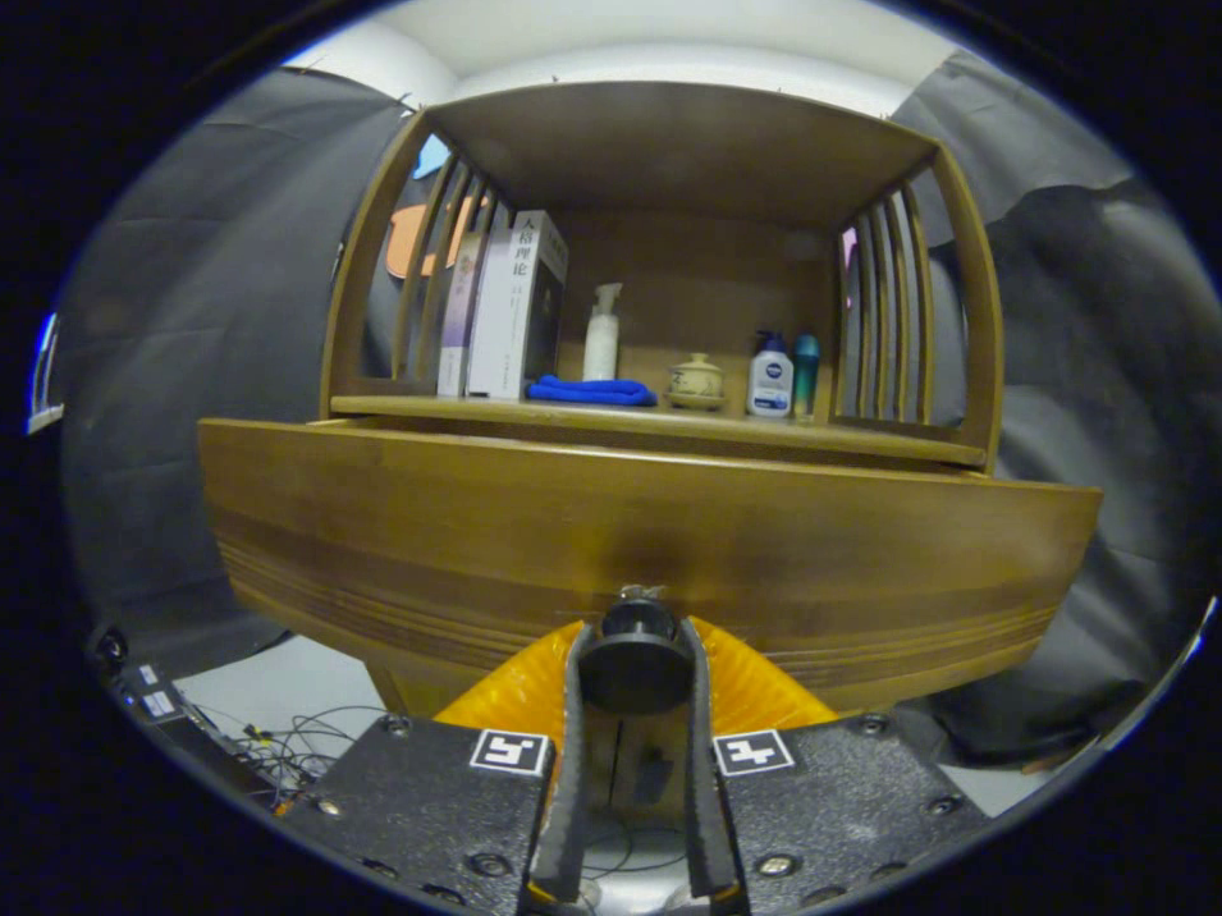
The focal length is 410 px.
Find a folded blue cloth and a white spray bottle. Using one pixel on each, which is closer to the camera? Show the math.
Folded blue cloth: at (591, 390), depth ≈ 44.7 cm
White spray bottle: at (602, 335), depth ≈ 53.4 cm
Depths: 44.7 < 53.4
Closer: folded blue cloth
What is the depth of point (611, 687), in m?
0.10
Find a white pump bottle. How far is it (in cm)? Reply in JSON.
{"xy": [768, 378], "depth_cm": 54.5}
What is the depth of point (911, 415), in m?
0.36
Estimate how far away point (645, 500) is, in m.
0.13
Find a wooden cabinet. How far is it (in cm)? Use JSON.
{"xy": [660, 252], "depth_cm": 55.0}
